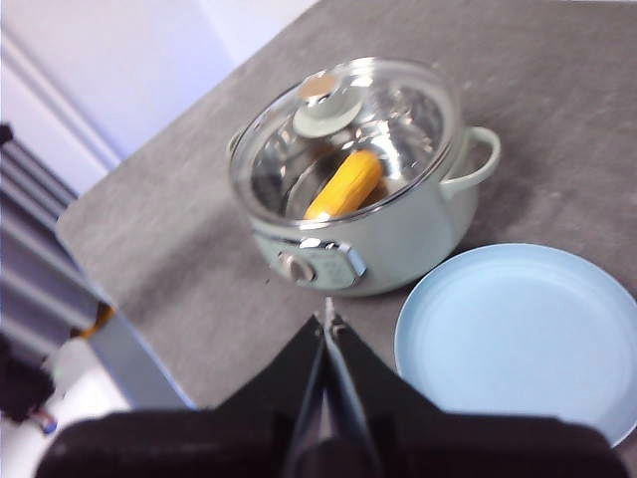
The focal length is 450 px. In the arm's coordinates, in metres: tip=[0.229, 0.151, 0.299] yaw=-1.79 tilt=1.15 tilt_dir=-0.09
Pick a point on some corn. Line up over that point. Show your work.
Corn: pixel (343, 185)
Spot straight below the gripper: below the picture
Gap right in the picture ≈ -0.035 m
Gap up in the picture ≈ 0.288 m
Picture right, in the arm's axes = (cos(yaw), sin(yaw)) = (cos(-1.79), sin(-1.79)) = (-0.217, -0.976)
Picture up, in the arm's axes = (-sin(yaw), cos(yaw)) = (0.976, -0.217)
Move = gap right × picture right + gap up × picture up = -0.035 × (-0.217, -0.976) + 0.288 × (0.976, -0.217) = (0.289, -0.028) m
Goal = tip + move = (0.229, 0.151) + (0.289, -0.028) = (0.518, 0.123) m
Length of the move = √(0.289² + (-0.028)²) = 0.290 m
Lined up before moving (within 0.02 m)? 0.290 ≥ 0.02, so no
